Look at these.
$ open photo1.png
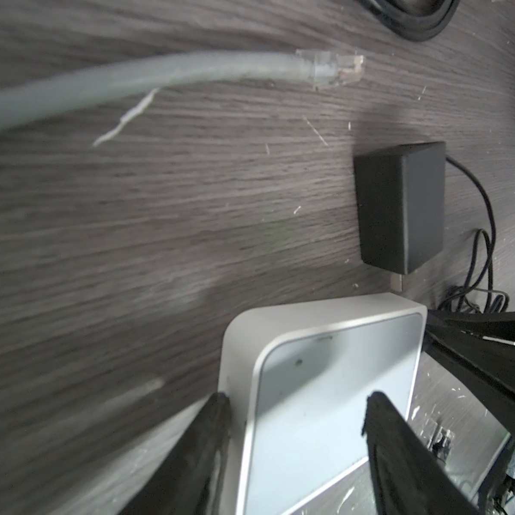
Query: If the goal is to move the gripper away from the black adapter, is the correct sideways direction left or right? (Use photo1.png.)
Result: Left.
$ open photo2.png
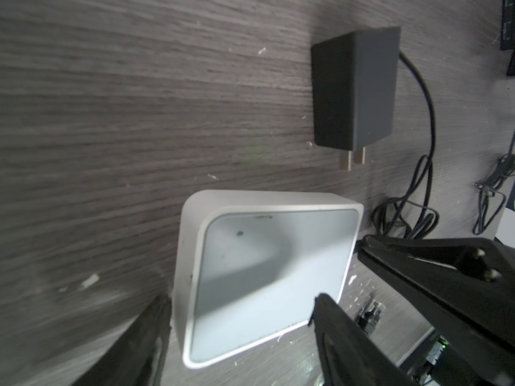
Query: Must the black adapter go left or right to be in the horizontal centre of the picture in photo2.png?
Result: Left.
